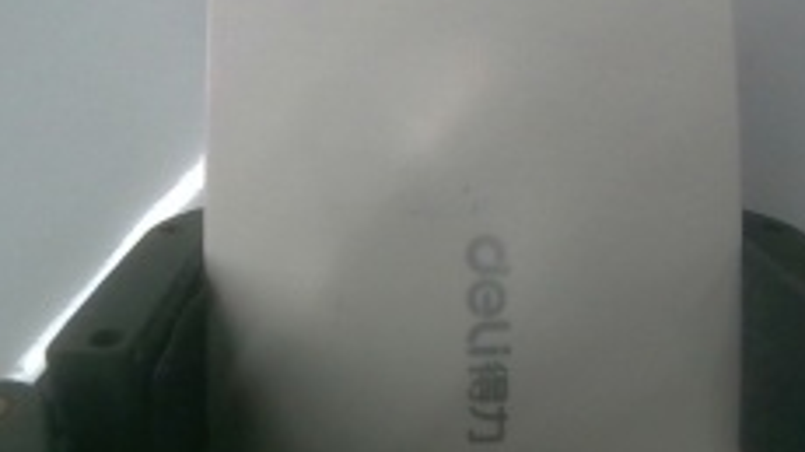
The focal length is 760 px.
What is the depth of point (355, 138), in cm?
8.7
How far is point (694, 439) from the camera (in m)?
0.087
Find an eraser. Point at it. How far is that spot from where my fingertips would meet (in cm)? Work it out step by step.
Where the fingertips would meet: pixel (457, 261), depth ≈ 11.4 cm
Eraser: pixel (474, 141), depth ≈ 8.7 cm
Forward = object depth - fingertip depth = 8.7 - 11.4 = -2.7 cm
Right of the fingertips ≈ 0.0 cm
Down from the fingertips ≈ -1.5 cm
Distance = sqrt(forward^2 + right^2 + down^2) = sqrt((-2.7)^2 + 0.0^2 + (-1.5)^2) = 3.1 cm
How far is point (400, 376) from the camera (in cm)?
8.6
